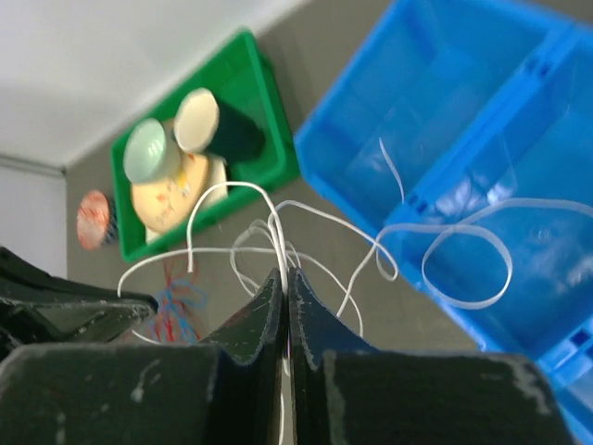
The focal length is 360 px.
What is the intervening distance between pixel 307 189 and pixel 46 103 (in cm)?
60.7

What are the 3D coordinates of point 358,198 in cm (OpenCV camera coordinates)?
(7.8, -3.4, 45.8)

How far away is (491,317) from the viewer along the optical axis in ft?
1.19

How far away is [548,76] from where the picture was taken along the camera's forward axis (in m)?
0.27

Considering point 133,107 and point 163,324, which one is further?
point 133,107

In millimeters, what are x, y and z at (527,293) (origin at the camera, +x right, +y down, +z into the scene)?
(224, 66, 349)

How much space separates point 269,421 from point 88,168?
97.2cm

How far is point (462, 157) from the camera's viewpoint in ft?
0.97

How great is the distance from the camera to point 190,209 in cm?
58.7

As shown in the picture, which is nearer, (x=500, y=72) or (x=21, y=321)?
(x=21, y=321)

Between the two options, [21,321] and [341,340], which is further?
[21,321]

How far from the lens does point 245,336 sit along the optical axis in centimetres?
8.1

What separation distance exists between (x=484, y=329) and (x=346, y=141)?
24.9cm

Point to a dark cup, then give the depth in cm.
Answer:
(218,125), 46.4 cm

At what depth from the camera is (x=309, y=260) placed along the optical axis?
1.616 ft

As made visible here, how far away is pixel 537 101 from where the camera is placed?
29.0cm

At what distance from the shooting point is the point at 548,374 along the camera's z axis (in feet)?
0.82

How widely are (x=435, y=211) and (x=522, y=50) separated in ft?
0.53
